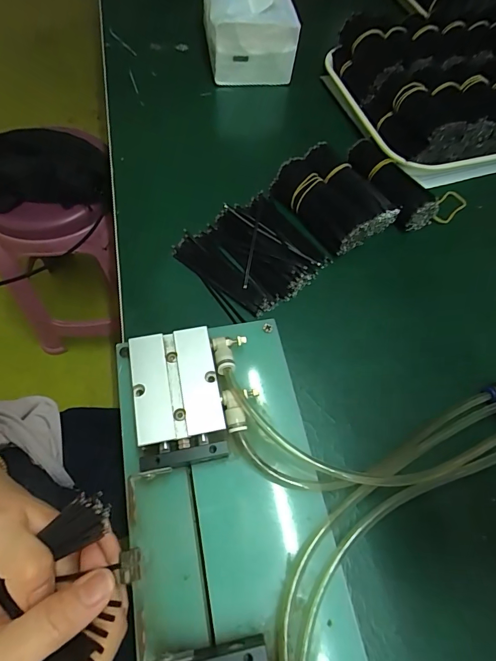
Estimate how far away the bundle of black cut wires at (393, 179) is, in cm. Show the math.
Opposite edges: (351, 147), (428, 224)
Actual span ≈ 10.7 cm
Span in the image = √((428 − 351)² + (224 − 147)²) = 109 px
Focal length ≈ 380 px
Depth = focal length × actual span / span in the image = 380 × 10.7 / 109 = 37.3 cm
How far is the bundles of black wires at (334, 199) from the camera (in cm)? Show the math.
Opposite edges: (290, 159), (368, 237)
Actual span ≈ 10.5 cm
Span in the image = √((368 − 290)² + (237 − 159)²) = 110 px
Depth = focal length × actual span / span in the image = 380 × 10.5 / 110 = 36.3 cm
